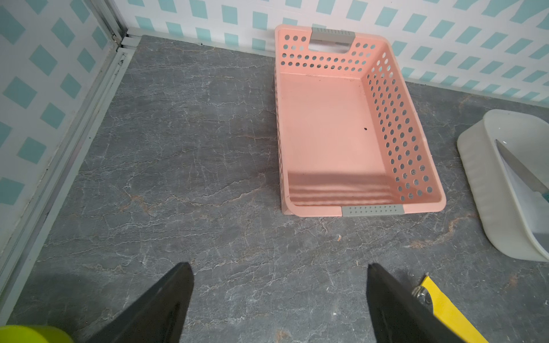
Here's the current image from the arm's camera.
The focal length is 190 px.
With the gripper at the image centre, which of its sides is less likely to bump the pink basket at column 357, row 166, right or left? Left
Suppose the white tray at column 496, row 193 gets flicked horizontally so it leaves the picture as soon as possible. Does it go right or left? Right
